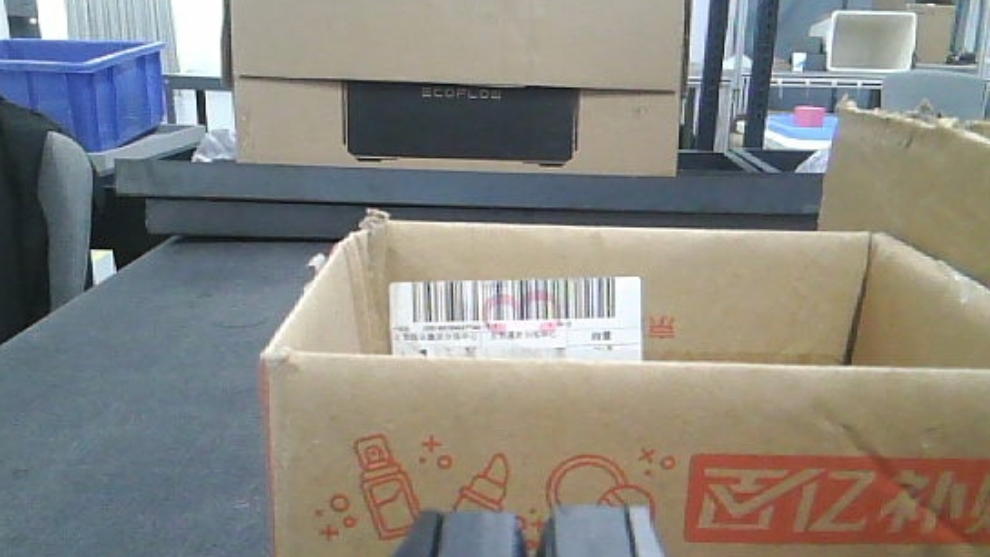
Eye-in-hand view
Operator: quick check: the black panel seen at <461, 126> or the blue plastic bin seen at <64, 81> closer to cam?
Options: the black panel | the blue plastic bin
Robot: the black panel
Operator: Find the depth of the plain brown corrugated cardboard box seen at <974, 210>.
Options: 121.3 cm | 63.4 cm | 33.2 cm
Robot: 33.2 cm
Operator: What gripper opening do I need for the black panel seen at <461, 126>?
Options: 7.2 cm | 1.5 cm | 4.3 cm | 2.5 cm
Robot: 7.2 cm
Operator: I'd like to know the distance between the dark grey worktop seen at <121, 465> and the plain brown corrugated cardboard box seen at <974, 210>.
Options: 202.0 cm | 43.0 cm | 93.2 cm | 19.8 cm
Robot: 43.0 cm
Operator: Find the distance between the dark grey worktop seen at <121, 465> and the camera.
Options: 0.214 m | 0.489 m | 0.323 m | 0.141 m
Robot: 0.489 m
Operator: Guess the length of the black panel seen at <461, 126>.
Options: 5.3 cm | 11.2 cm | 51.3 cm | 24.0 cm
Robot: 24.0 cm
